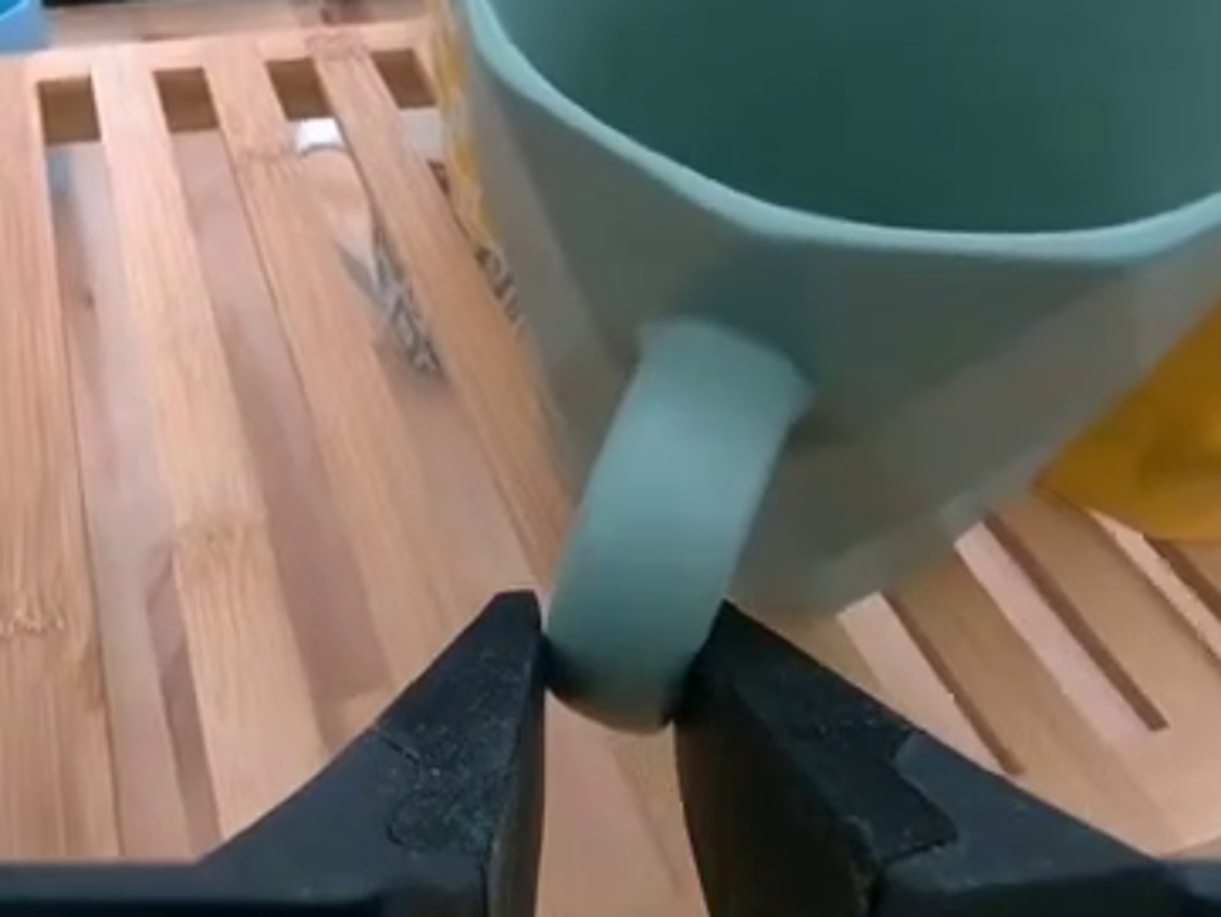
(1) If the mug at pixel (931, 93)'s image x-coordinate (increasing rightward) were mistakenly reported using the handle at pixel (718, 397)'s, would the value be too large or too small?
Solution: too small
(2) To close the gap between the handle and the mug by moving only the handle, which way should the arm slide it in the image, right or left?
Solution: right
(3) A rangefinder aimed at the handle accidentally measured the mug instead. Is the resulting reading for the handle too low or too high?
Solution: too high
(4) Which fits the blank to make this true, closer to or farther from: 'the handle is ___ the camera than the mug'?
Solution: closer to
